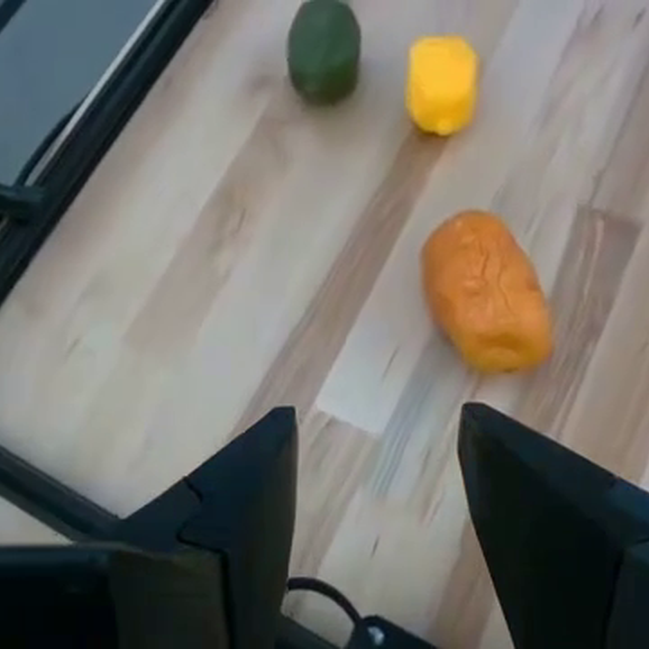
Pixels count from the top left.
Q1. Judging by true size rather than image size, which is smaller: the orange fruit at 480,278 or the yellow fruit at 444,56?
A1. the yellow fruit

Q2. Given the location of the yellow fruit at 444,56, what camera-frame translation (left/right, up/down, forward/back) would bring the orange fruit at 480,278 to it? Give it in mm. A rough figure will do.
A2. 5 mm to the left / 144 mm up / 61 mm forward

